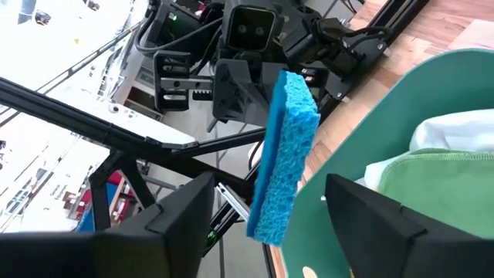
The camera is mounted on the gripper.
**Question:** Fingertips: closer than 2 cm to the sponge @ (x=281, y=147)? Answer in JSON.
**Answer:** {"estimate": false}

